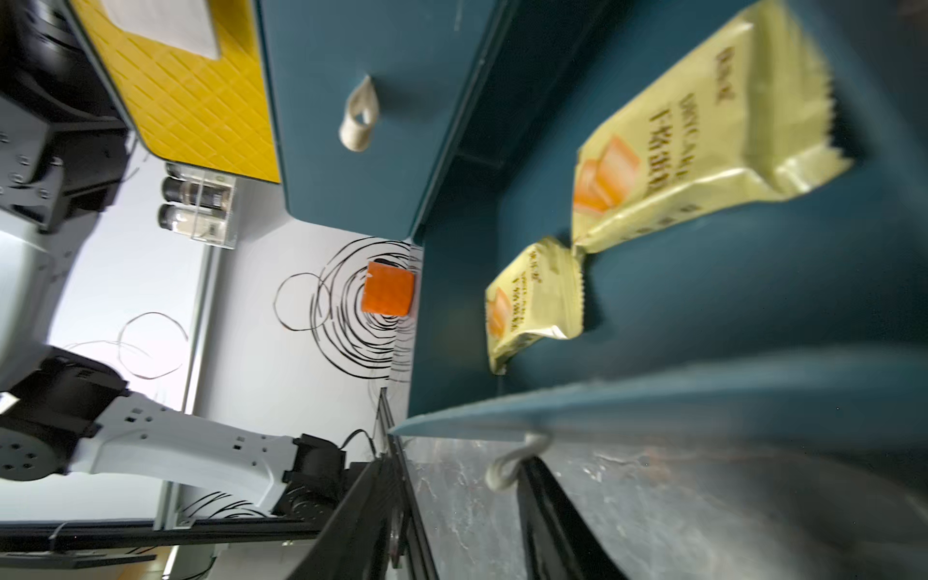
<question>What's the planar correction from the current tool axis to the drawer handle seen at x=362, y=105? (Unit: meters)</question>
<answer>0.034 m to the left, 0.091 m up</answer>
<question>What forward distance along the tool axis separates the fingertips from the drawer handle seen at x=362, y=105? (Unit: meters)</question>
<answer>approximately 0.066 m</answer>
